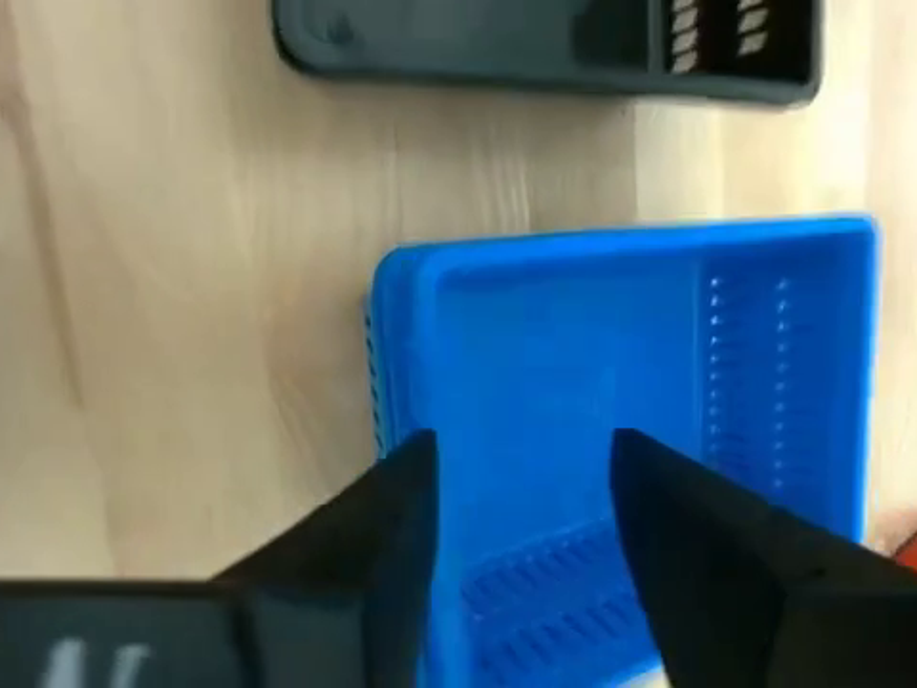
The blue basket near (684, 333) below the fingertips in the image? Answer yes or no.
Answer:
No
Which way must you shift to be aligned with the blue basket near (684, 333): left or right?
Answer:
Right
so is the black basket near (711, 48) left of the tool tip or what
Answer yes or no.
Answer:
No
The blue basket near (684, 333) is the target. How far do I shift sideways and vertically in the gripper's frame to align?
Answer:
Right 72mm / down 23mm
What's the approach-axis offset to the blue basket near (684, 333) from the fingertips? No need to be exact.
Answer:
131mm
